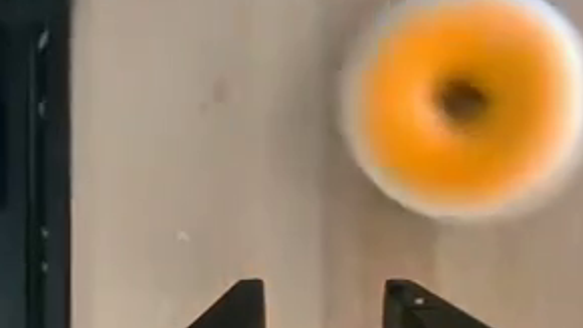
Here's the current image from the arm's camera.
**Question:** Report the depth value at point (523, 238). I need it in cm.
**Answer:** Approx. 13.7 cm

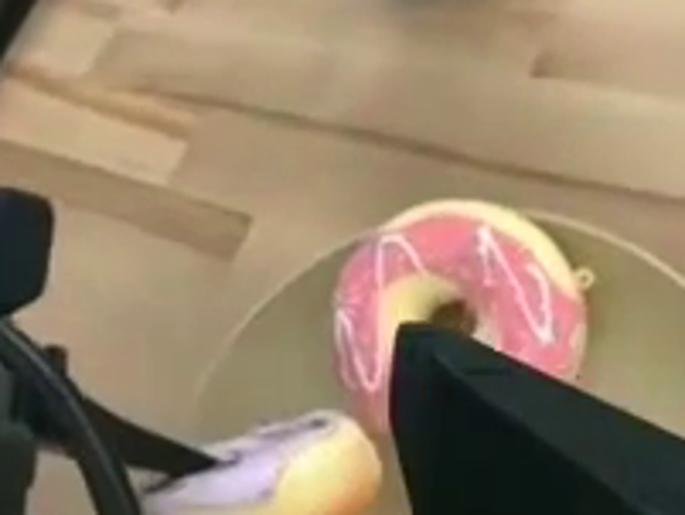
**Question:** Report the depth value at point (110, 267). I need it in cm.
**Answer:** Approx. 49.1 cm

